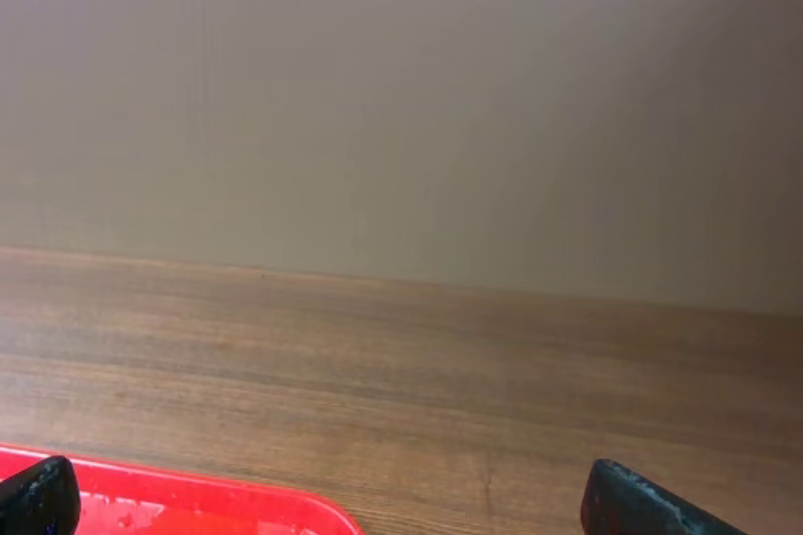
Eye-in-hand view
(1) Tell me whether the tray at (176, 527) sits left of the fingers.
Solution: yes
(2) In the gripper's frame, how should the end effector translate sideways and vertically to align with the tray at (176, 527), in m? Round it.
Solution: Go 0.09 m to the left and 0.18 m down.
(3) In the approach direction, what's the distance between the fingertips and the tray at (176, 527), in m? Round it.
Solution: Looks like 0.14 m.
